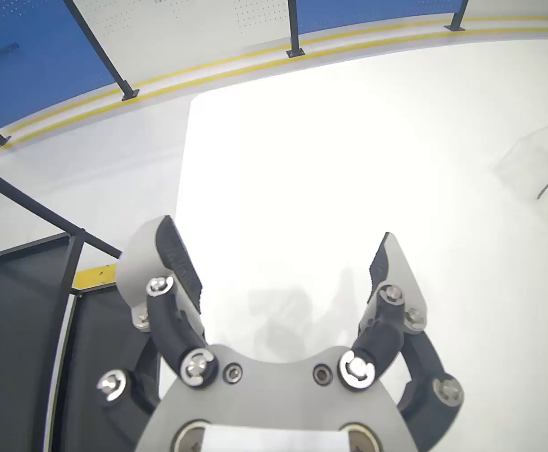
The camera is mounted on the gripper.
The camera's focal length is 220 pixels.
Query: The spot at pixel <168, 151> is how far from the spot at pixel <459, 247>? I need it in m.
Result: Roughly 1.749 m
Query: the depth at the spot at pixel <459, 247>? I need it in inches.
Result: Roughly 7.3 in
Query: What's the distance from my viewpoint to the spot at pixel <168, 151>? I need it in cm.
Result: Roughly 154.6 cm
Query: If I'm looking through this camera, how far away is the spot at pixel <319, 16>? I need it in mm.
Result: Roughly 1485 mm
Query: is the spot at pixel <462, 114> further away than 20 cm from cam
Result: Yes
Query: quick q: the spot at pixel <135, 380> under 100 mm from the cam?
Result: Yes
